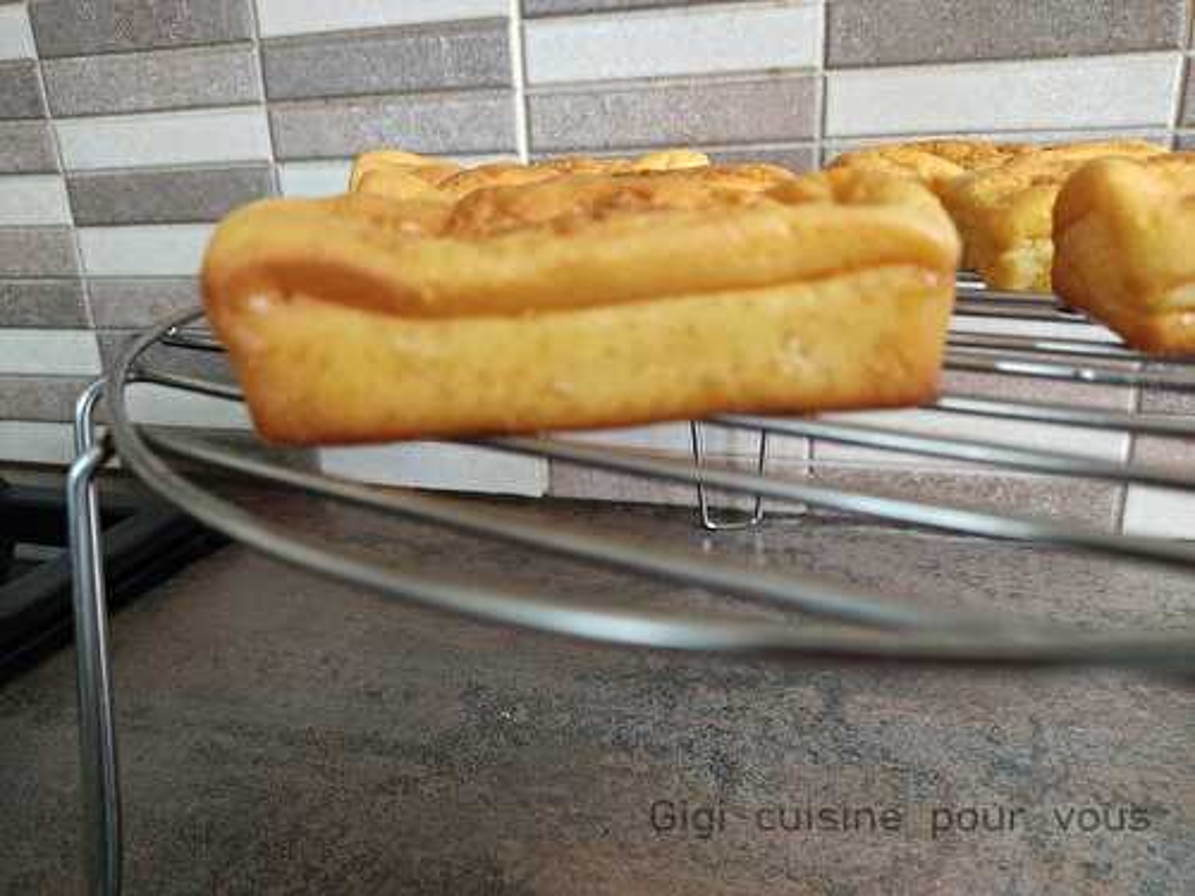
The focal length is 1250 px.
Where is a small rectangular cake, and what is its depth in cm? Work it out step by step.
Pixel: (1021, 211)
Edge pixels: (964, 264), (1143, 142)
Size in pixels = √((1143 - 964)² + (264 - 142)²) = 217 px
Physical size ≈ 4.1 cm
Depth = focal length · physical size / size in pixels = 1250 · 4.1 / 217 = 23.6 cm
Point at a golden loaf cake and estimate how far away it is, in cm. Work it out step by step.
Pixel: (584, 302)
Edge pixels: (211, 316), (950, 280)
Size in pixels = √((950 - 211)² + (316 - 280)²) = 740 px
Physical size ≈ 10.7 cm
Depth = focal length · physical size / size in pixels = 1250 · 10.7 / 740 = 18.1 cm
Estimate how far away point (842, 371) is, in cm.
18.6
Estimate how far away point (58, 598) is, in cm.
32.5
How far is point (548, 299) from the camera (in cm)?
18.0
